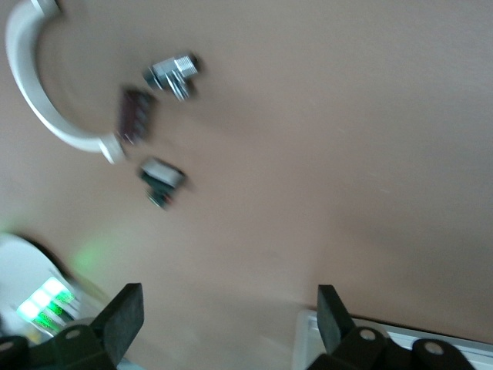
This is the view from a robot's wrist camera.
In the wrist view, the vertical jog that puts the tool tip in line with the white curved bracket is 237 mm up.
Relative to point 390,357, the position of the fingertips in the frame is higher.
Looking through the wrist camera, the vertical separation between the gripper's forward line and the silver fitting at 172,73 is 168 mm up.
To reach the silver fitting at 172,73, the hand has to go left.
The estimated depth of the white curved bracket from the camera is 326 mm.
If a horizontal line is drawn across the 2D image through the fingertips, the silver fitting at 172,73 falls above it.
